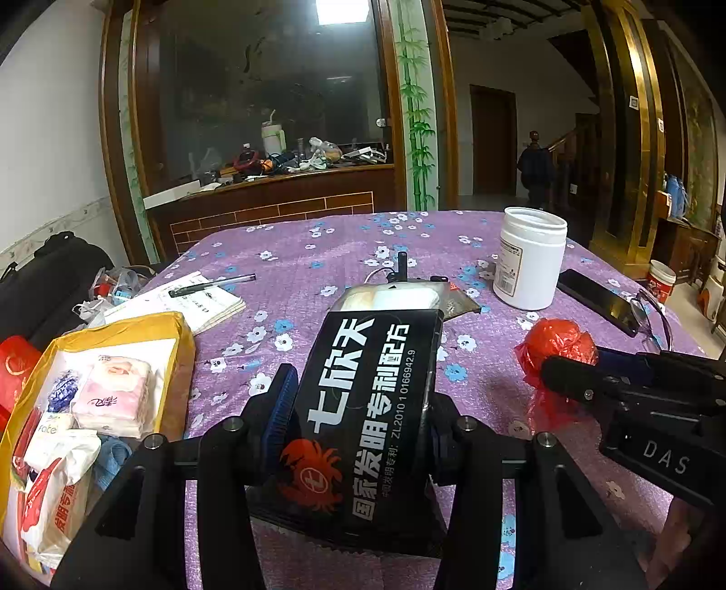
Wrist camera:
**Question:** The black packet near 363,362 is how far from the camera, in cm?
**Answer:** 8.8 centimetres

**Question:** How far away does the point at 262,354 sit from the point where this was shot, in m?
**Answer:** 0.246 metres

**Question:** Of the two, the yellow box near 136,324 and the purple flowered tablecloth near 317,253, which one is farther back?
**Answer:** the purple flowered tablecloth

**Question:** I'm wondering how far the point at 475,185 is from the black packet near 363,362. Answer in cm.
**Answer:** 491.7 centimetres

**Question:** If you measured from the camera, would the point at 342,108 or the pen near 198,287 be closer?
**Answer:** the pen near 198,287

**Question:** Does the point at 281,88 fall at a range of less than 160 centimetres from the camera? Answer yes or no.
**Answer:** yes

